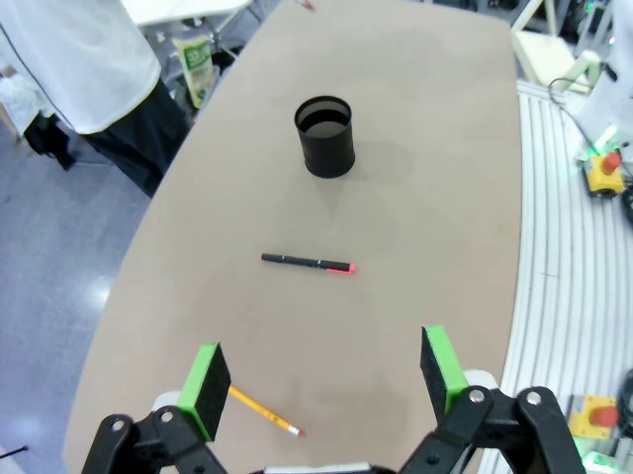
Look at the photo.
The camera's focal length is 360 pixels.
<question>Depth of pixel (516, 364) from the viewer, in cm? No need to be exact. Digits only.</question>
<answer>53</answer>
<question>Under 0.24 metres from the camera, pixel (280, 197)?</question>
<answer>No.</answer>
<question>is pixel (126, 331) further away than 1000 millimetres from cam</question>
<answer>No.</answer>
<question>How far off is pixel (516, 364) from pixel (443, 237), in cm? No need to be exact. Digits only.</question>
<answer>27</answer>
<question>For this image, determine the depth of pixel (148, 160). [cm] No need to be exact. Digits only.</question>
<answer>114</answer>
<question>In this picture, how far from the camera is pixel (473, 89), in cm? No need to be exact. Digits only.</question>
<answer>60</answer>
